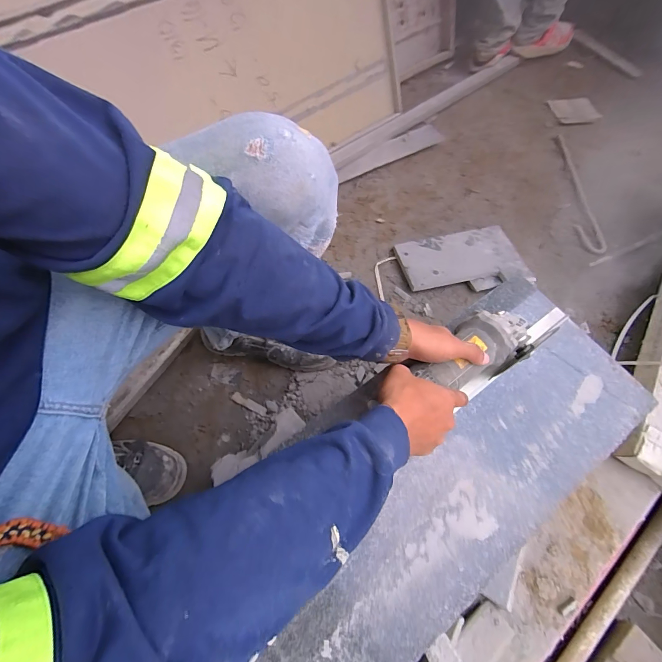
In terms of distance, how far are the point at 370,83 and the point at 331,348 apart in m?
0.982

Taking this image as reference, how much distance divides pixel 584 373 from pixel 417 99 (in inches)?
43.15

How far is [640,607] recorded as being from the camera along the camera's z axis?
0.703 meters

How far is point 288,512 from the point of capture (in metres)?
0.221

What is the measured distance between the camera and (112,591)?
0.164m

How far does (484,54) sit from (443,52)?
141mm

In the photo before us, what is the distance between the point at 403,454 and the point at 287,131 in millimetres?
292

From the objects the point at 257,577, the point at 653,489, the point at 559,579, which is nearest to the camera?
the point at 257,577

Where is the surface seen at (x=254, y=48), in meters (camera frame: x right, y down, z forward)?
(-0.171, -0.630, 0.754)

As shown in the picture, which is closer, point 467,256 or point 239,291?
point 239,291

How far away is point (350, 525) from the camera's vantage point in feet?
0.818

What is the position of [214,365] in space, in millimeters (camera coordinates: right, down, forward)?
(-248, 74, 718)

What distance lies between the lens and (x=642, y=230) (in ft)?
2.923

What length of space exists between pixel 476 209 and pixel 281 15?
0.659m

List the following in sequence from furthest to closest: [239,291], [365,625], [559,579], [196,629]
[559,579]
[365,625]
[239,291]
[196,629]

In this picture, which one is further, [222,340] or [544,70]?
[544,70]

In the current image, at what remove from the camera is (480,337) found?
44.5cm

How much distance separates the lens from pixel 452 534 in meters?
0.407

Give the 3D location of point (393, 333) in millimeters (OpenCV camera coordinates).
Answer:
(65, 3, 355)

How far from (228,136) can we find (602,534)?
800 mm

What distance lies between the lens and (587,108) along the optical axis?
3.632 feet

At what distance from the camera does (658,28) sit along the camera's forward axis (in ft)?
3.829
